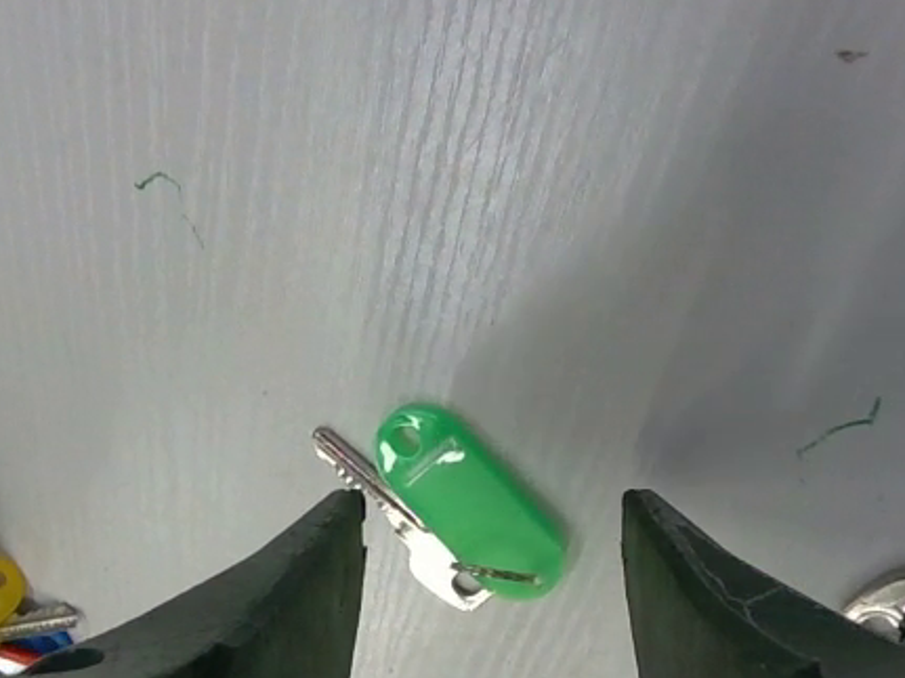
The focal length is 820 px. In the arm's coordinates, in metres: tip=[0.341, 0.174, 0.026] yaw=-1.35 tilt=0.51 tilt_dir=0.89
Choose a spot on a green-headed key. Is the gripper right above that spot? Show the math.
Green-headed key: at (435, 462)
Spot straight below the gripper: (522, 458)
Error right in the image ≈ -0.017 m
Error up in the image ≈ -0.003 m
Image right, in the arm's axes = (cos(yaw), sin(yaw)) = (cos(-1.35), sin(-1.35)) = (0.219, -0.976)
Image up, in the arm's axes = (-sin(yaw), cos(yaw)) = (0.976, 0.219)
Move = error right · image right + error up · image up = -0.017 · (0.219, -0.976) + (-0.003) · (0.976, 0.219) = (-0.007, 0.016) m
Target = tip + move = (0.341, 0.174) + (-0.007, 0.016) = (0.334, 0.190) m
Distance to move = √((-0.007)² + 0.016²) = 0.017 m
Lined up (within 0.02 m)? 0.017 < 0.02, so yes
